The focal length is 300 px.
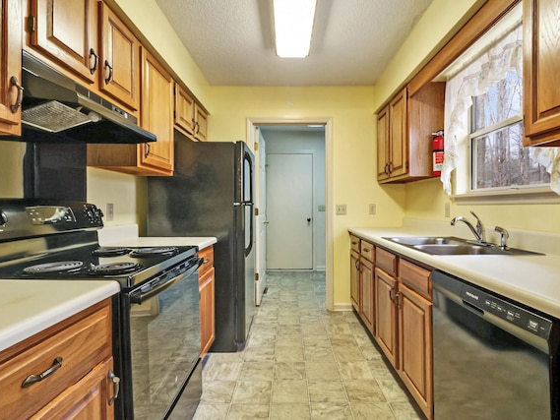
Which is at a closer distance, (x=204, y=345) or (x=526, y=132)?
(x=526, y=132)

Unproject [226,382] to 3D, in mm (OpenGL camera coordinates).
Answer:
(-326, -1071, -1893)

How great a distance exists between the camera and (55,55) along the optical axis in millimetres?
1173

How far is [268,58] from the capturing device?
100 inches

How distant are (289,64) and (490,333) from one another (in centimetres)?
244

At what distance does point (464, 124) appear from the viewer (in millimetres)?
2007

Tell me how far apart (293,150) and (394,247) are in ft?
11.2

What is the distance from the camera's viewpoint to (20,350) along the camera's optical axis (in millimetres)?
654

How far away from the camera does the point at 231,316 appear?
2.26 meters

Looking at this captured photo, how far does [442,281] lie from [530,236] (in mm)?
610

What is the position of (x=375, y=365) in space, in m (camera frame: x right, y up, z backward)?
(0.65, -1.05, -2.01)

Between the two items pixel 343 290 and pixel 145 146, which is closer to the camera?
pixel 145 146

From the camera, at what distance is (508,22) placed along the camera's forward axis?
143cm

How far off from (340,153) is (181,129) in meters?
1.54

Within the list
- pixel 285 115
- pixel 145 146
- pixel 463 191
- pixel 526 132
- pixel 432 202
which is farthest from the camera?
pixel 285 115

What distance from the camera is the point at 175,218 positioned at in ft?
7.45

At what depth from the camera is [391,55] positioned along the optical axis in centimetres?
247

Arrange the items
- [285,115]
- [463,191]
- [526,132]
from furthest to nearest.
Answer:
[285,115], [463,191], [526,132]

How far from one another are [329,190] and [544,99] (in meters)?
2.15

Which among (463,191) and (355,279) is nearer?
(463,191)

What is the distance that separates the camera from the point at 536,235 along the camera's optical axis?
1.37 metres

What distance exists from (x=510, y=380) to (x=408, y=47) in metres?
2.19

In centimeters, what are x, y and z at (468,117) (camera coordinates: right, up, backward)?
(137, 67, -213)
